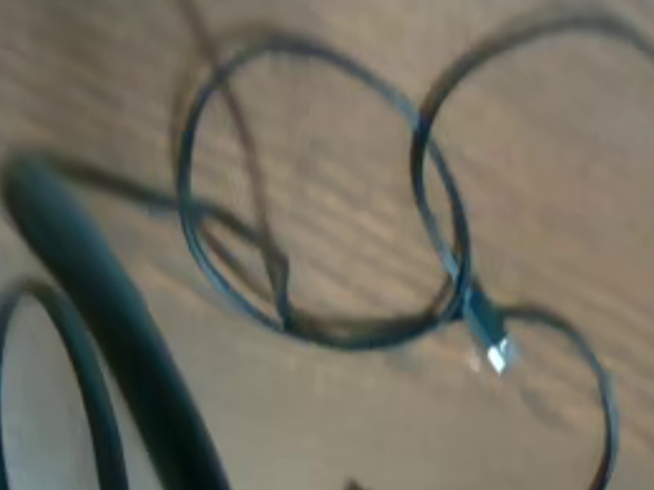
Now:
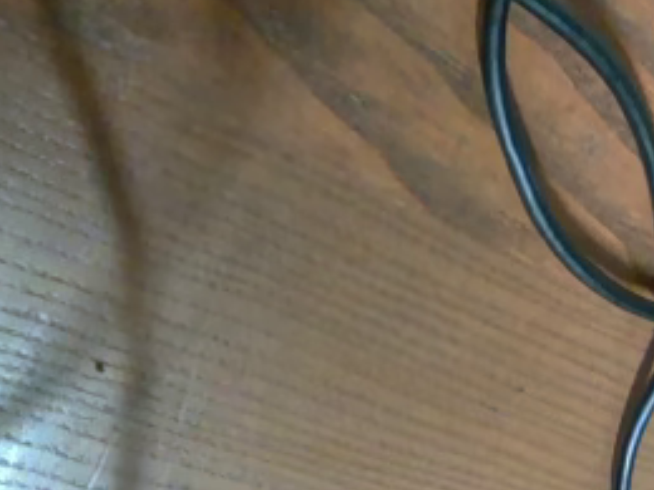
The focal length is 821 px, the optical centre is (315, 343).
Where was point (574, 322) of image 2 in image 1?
[325, 366]
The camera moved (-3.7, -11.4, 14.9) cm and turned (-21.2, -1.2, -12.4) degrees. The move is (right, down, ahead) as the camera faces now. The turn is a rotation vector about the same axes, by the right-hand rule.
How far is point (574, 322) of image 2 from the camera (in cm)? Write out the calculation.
In image 1: (325, 366)
Lens distortion: small
With the camera's turn undone = (325, 366) rotated by (21.2, 1.2, 12.4) degrees = (372, 57)
Disparity in y = 57 - 322 = -265 px
Pixels from centre = 57 - 343 = -286 px
Depth = (focal length * move down - pixels from centre * move ahead) / disparity = (821 * (-11.4) - (-286) * 14.9) / (-265) = (-9359.4 - (-4261.4)) / (-265) = -5098 / (-265) = 19.2 cm
